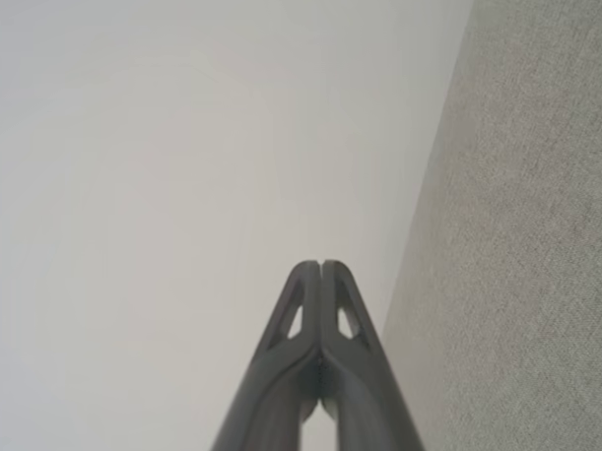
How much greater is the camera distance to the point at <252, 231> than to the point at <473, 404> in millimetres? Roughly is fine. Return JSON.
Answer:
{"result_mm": 388}
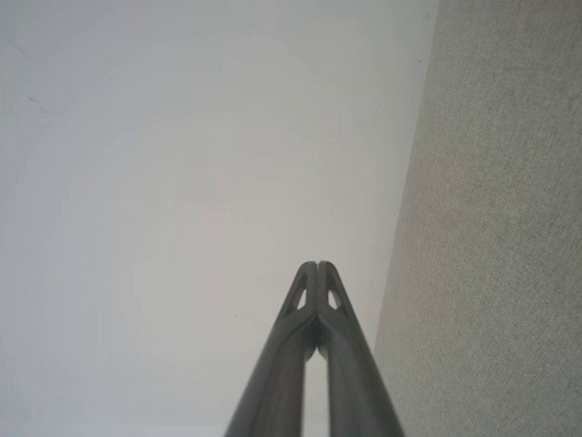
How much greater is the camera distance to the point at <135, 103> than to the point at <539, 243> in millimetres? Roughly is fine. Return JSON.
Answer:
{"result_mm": 365}
